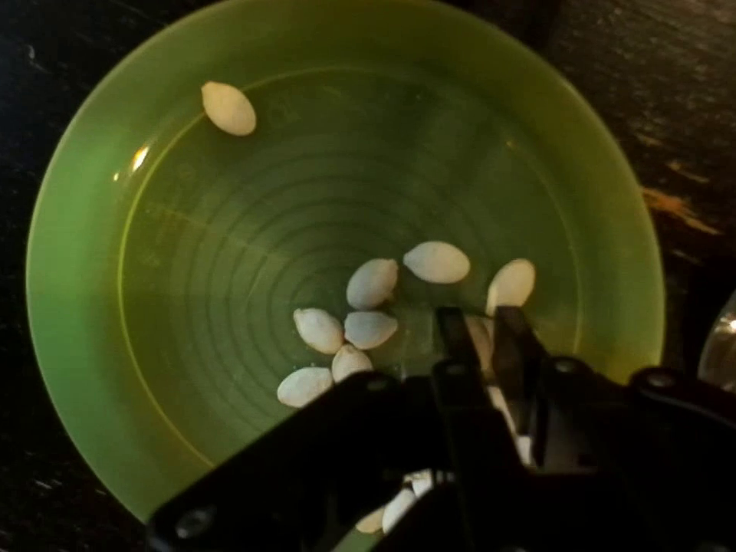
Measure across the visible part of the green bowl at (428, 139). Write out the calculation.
Physical size ≈ 18.5 cm
Edges: (28, 304), (610, 136)
Size in pixels = sqrt((610 - 28)^2 + (304 - 136)^2) = 606 px
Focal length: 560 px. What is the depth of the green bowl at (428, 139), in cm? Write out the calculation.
Distance from the camera = focal length * physical size / size in pixels = 560 * 18.5 / 606 = 17.1 cm
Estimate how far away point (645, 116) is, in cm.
16.1
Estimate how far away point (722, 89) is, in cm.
15.8
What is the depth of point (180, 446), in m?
0.192
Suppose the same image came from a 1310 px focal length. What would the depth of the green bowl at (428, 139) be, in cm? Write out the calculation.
Distance from the camera = focal length * physical size / size in pixels = 1310 * 18.5 / 606 = 40.0 cm
